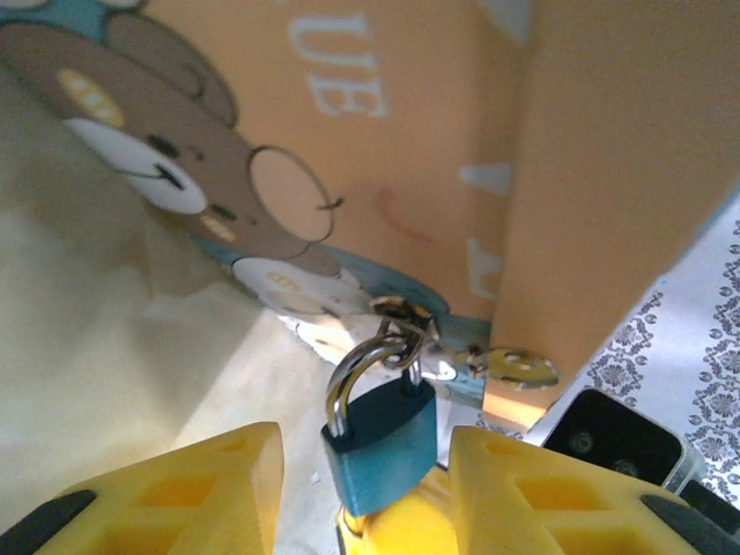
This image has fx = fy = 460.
the small blue padlock near (380, 446) or point (100, 505) nearer camera ... Point (100, 505).
nearer item, point (169, 489) vs point (290, 497) ... Point (169, 489).
point (408, 497) farther than point (54, 452) by ... 3.6 centimetres.
point (408, 497) / point (195, 177) distance ... 8.7 centimetres.
sensor-to-point (195, 177) distance ... 5.9 centimetres.
